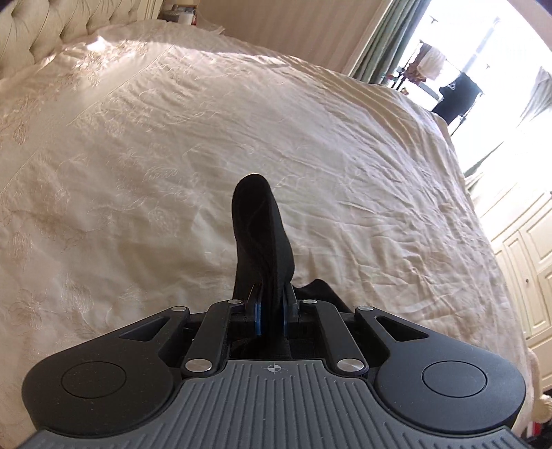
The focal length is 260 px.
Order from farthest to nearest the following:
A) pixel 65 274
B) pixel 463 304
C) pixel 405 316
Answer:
pixel 463 304 > pixel 405 316 > pixel 65 274

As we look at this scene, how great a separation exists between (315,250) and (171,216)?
0.848ft

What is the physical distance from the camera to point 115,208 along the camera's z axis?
1.161 feet

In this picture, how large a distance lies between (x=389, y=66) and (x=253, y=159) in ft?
7.333

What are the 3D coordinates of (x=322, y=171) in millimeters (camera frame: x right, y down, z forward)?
(125, -145, 614)

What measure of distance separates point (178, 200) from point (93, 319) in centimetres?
23.9

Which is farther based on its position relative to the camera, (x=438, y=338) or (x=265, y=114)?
(x=265, y=114)

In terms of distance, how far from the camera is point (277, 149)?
60.4 cm

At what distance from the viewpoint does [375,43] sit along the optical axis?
1.711m

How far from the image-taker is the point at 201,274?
0.357 m

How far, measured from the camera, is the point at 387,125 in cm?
101.3

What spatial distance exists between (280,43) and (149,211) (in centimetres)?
198.4

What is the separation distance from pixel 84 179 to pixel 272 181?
371 mm

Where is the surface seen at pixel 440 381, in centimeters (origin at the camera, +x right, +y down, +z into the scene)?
(4.3, 3.9, 4.6)

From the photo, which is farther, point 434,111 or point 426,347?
point 434,111

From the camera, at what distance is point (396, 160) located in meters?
0.853

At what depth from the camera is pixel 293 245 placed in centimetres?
44.8

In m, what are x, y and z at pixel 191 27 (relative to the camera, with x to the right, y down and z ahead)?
(-0.382, -0.955, 0.871)

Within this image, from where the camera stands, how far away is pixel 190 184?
443 mm

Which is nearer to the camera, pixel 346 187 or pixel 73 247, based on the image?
pixel 73 247

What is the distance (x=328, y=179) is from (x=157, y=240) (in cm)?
42.1

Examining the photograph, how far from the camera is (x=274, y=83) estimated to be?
86.8 cm

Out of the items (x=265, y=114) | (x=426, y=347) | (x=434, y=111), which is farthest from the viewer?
(x=434, y=111)
